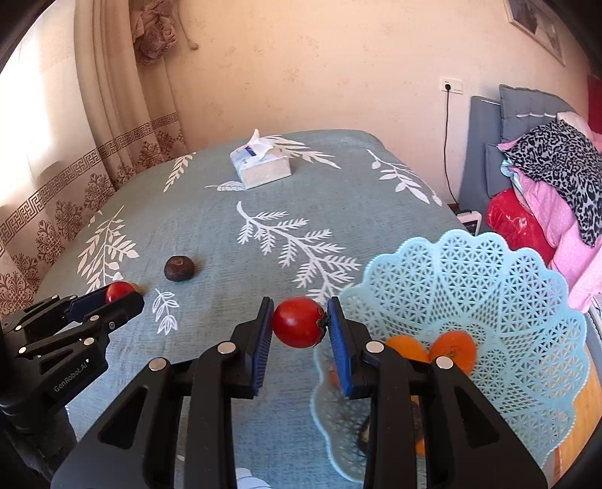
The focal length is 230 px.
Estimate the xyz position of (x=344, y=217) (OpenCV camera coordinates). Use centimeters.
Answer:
(6.3, -4.0, 31.0)

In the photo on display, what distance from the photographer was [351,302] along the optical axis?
0.169 metres

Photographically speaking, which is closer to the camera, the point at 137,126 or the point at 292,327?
the point at 292,327

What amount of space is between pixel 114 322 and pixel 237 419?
115 mm

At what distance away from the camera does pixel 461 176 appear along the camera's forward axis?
1251 millimetres

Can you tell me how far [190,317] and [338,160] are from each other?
400 millimetres

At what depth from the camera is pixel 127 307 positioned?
0.429 feet

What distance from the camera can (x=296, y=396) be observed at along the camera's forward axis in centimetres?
15.1

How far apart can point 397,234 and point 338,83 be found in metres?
1.057

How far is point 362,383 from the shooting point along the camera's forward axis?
0.213 ft

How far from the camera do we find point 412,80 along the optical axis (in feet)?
2.956

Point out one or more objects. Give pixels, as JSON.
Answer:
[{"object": "pale blue lattice basket", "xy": [500, 286]}]

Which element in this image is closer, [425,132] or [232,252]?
[232,252]

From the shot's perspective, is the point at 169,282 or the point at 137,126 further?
the point at 137,126

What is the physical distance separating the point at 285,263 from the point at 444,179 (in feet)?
4.928

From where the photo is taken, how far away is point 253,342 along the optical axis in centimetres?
8.4

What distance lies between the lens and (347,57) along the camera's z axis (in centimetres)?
84.8

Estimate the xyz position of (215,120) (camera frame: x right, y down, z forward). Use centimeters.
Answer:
(-43.5, -66.4, 103.6)
